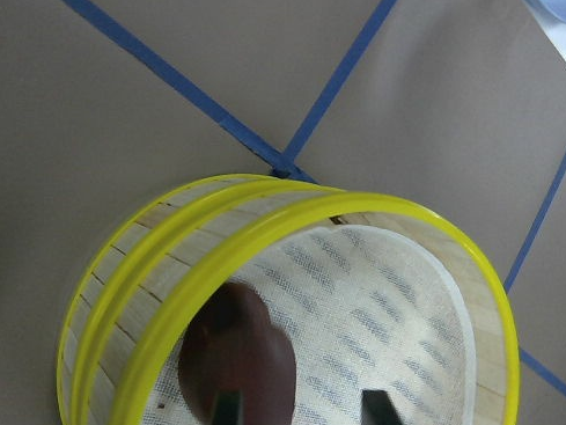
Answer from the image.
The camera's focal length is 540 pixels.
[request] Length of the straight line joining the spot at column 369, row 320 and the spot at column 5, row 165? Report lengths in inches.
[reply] 8.1 inches.
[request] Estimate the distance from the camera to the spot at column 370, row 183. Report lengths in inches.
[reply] 15.2 inches.
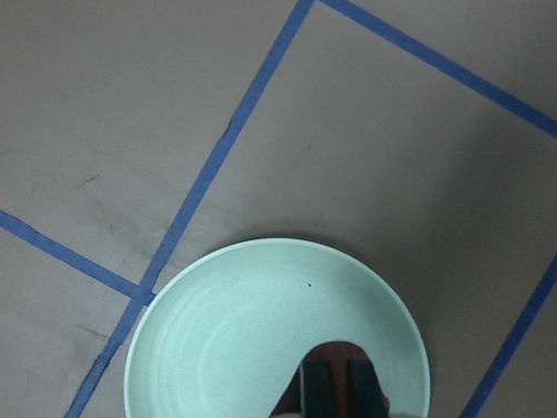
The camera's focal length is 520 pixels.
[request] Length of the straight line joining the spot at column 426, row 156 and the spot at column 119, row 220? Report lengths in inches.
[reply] 8.6 inches.
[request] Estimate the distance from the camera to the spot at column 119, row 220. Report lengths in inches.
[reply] 14.4 inches.
